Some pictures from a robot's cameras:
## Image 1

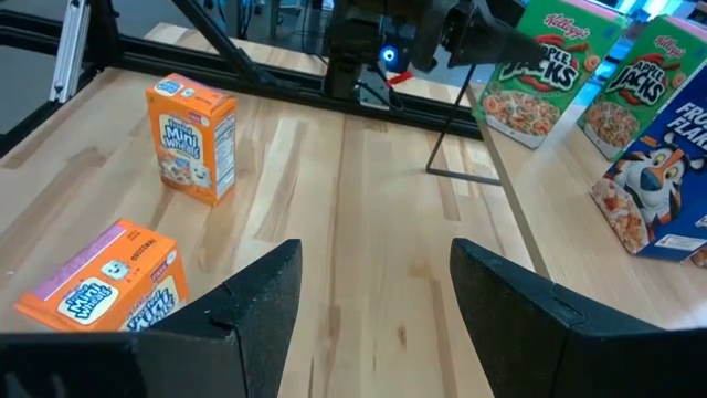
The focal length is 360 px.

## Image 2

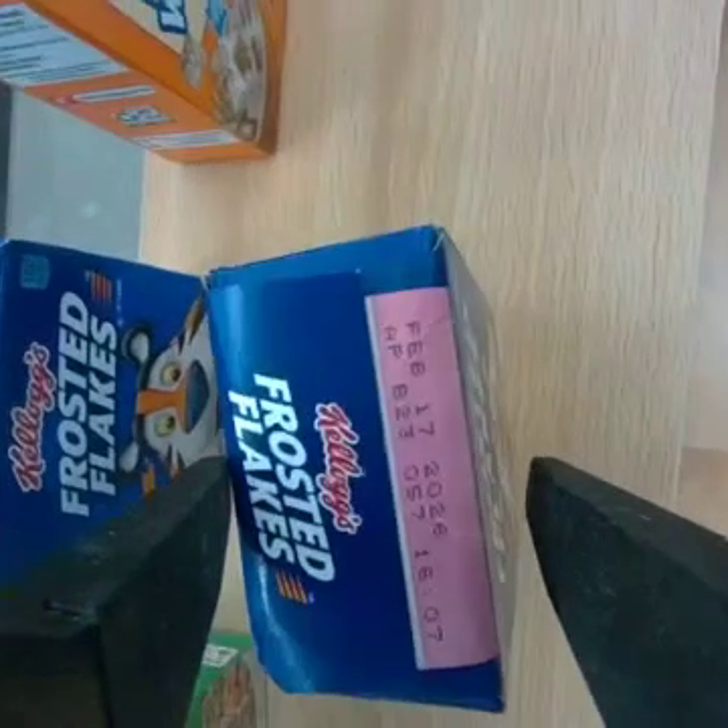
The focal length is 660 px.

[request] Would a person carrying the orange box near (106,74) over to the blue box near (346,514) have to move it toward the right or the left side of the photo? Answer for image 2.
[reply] right
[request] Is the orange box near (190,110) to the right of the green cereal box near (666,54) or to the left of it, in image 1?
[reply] left
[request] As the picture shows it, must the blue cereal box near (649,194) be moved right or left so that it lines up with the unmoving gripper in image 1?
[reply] left
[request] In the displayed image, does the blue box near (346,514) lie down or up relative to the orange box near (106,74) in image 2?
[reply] down
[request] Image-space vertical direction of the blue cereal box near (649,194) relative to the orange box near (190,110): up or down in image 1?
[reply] down
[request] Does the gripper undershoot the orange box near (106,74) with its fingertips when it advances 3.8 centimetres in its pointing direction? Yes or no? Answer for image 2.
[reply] yes
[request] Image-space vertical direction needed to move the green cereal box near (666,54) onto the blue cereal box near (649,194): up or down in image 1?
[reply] down
